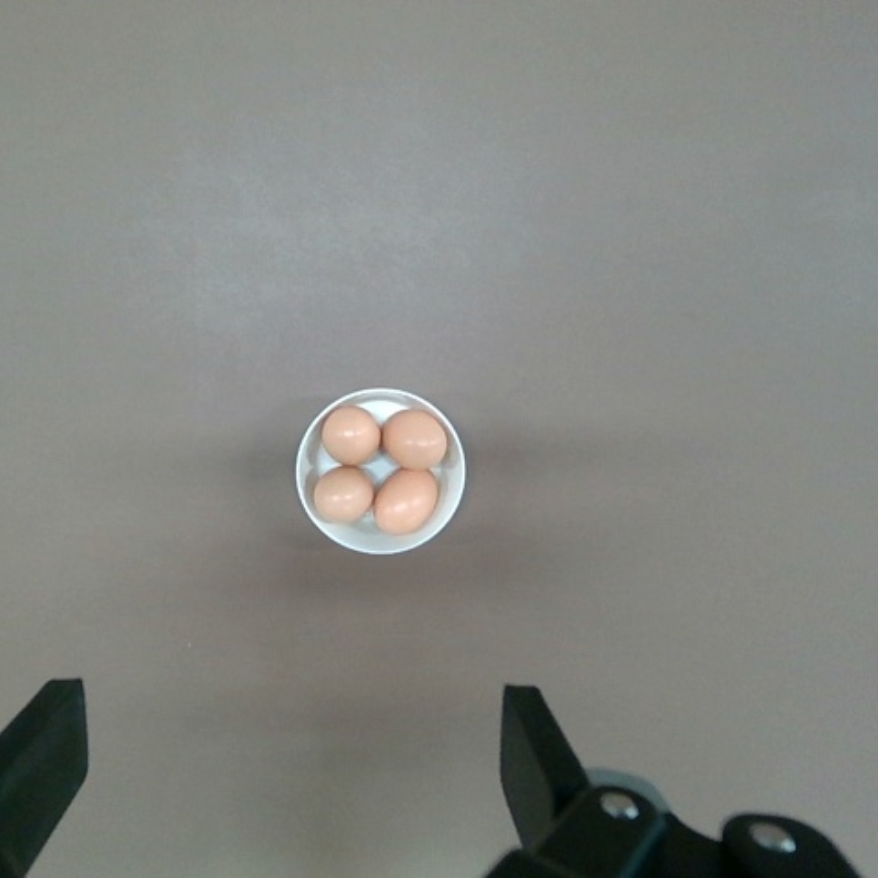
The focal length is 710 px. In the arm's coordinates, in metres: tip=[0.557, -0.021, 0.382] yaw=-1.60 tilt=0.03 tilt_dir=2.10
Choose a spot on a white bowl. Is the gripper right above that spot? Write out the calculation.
White bowl: pixel (381, 401)
Going straight down, the gripper lands at: (338, 463)
Error right in the picture ≈ 0.032 m
Error up in the picture ≈ 0.041 m
Picture right, in the arm's axes = (cos(yaw), sin(yaw)) = (cos(-1.60), sin(-1.60)) = (-0.029, -1.000)
Picture up, in the arm's axes = (-sin(yaw), cos(yaw)) = (1.000, -0.029)
Move = error right × picture right + error up × picture up = 0.032 × (-0.029, -1.000) + 0.041 × (1.000, -0.029) = (0.040, -0.033) m
Target = tip + move = (0.557, -0.021) + (0.040, -0.033) = (0.597, -0.054) m
Distance to move = √(0.040² + (-0.033)²) = 0.052 m
Lined up (within 0.02 m)? 0.052 ≥ 0.02, so no
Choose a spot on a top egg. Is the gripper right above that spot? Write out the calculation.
Top egg: pixel (352, 434)
Going straight down, the gripper lands at: (338, 463)
Error right in the picture ≈ 0.010 m
Error up in the picture ≈ 0.021 m
Picture right, in the arm's axes = (cos(yaw), sin(yaw)) = (cos(-1.60), sin(-1.60)) = (-0.029, -1.000)
Picture up, in the arm's axes = (-sin(yaw), cos(yaw)) = (1.000, -0.029)
Move = error right × picture right + error up × picture up = 0.010 × (-0.029, -1.000) + 0.021 × (1.000, -0.029) = (0.021, -0.011) m
Target = tip + move = (0.557, -0.021) + (0.021, -0.011) = (0.578, -0.032) m
Distance to move = √(0.021² + (-0.011)²) = 0.024 m
Lined up (within 0.02 m)? 0.024 ≥ 0.02, so no
